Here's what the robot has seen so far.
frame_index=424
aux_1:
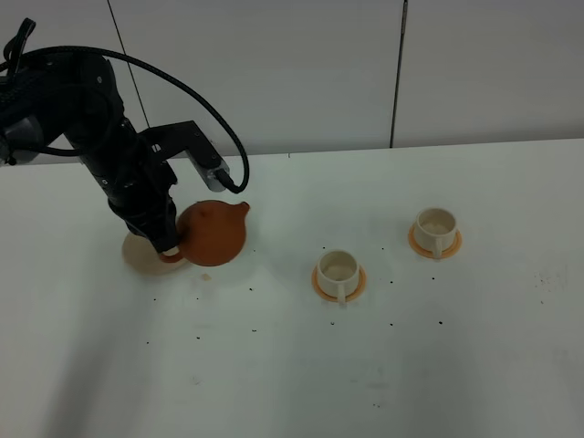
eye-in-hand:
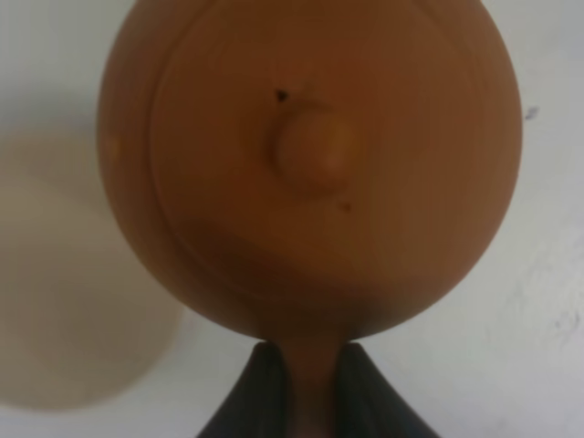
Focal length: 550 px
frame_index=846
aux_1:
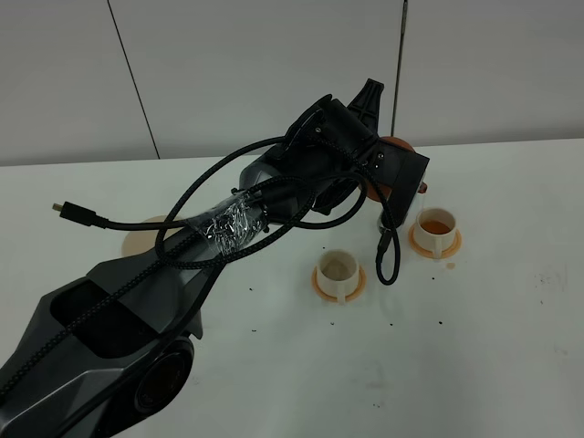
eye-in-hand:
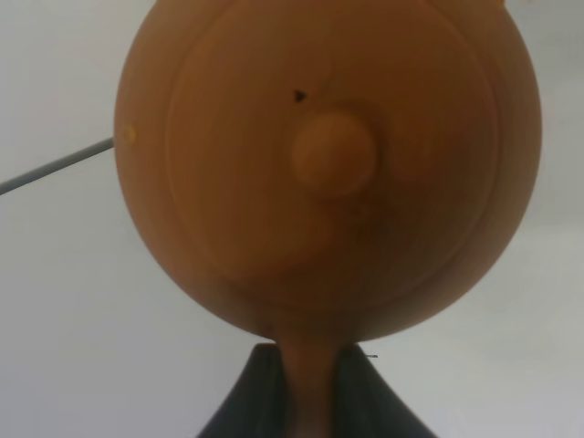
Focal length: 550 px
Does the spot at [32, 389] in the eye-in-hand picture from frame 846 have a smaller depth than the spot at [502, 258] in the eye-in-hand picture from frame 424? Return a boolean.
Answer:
false
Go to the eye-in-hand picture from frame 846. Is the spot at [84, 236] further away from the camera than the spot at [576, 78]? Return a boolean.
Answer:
true
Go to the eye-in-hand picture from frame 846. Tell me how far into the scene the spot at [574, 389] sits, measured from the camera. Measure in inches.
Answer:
10.0
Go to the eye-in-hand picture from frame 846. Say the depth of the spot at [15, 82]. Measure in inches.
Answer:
10.1
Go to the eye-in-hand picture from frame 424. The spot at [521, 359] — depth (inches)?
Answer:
10.3
